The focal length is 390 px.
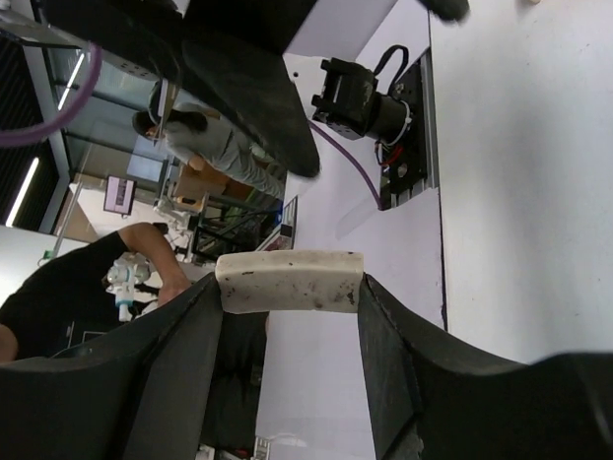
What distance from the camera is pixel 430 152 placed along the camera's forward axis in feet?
1.633

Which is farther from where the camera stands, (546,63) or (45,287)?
(45,287)

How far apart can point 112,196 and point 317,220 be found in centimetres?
356.5

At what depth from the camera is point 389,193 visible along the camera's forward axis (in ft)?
1.838

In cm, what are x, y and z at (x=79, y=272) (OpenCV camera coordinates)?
(-67.4, 12.6, 113.7)

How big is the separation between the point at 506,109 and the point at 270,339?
0.712 meters

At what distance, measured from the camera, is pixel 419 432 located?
0.216 ft

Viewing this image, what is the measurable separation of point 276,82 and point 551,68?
1.042 ft

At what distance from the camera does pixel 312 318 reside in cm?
71.9

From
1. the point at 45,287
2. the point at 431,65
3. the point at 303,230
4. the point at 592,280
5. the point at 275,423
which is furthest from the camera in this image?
the point at 45,287

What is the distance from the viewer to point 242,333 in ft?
3.693

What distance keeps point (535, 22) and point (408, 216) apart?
0.247 m

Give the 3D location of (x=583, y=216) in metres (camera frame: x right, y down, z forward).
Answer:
(0.214, -0.011, 0.294)

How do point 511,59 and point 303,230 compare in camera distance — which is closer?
point 511,59

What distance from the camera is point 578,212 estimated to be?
300 millimetres

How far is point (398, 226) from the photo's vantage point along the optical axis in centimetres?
52.3

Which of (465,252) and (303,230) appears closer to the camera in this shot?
(465,252)

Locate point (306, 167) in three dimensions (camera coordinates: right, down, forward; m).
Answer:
(0.000, -0.024, 0.152)

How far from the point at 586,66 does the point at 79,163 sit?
5447 millimetres

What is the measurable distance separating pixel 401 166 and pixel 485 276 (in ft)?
0.728

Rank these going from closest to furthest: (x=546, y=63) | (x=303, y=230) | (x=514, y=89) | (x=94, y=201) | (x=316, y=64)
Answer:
(x=546, y=63), (x=514, y=89), (x=316, y=64), (x=303, y=230), (x=94, y=201)

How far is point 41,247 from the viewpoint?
377.2 cm

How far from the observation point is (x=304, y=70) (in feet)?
1.668
